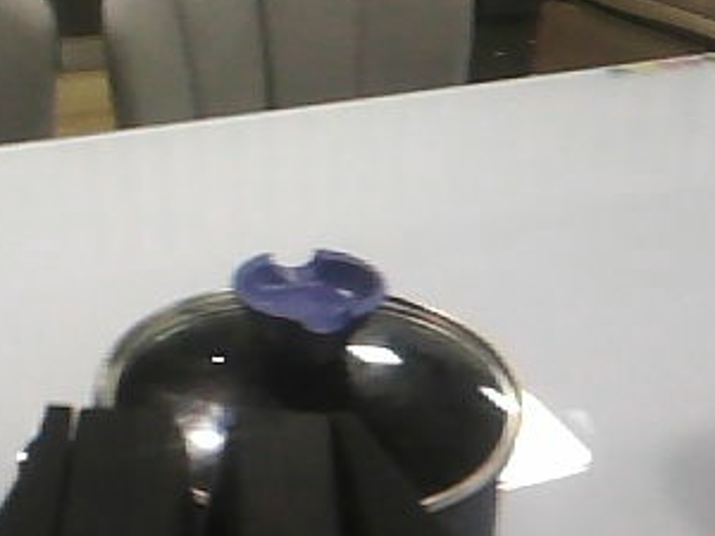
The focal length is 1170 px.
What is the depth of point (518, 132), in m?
0.990
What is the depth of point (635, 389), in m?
0.632
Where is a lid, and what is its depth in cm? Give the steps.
Pixel: (311, 339)
Endpoints: (105, 362), (519, 388)
Span in the image = sqrt((519 - 105)^2 + (388 - 362)^2) = 415 px
Real span: about 17.0 cm
Depth = focal length * real span / span in the image = 1170 * 17.0 / 415 = 47.9 cm
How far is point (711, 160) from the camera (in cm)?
92.8
